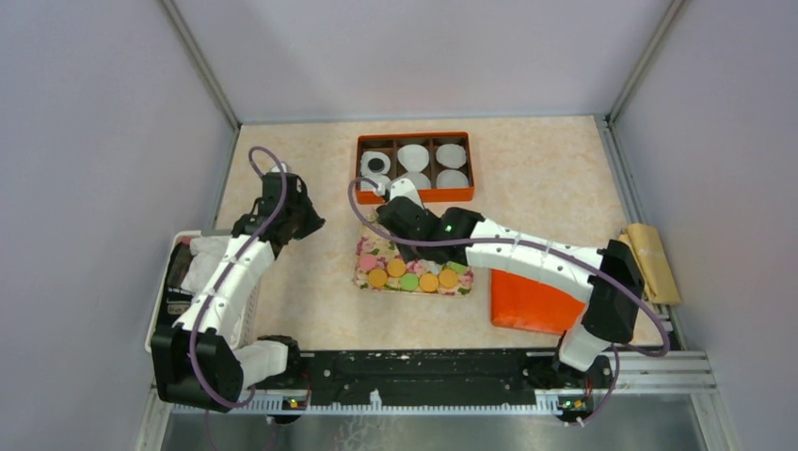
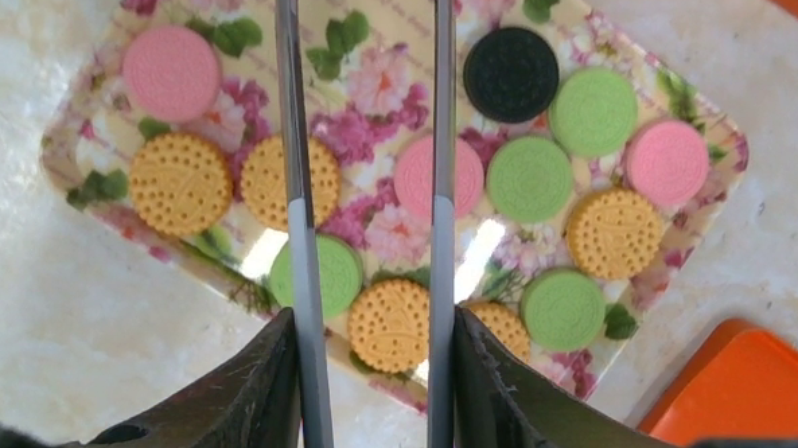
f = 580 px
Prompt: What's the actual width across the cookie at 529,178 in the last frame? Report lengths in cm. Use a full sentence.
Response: A gripper closing on the cookie at 529,178 in the last frame needs an opening of about 4.3 centimeters.

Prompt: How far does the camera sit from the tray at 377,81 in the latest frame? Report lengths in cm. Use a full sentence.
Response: The z-distance from the camera to the tray at 377,81 in the latest frame is 28.4 centimeters.

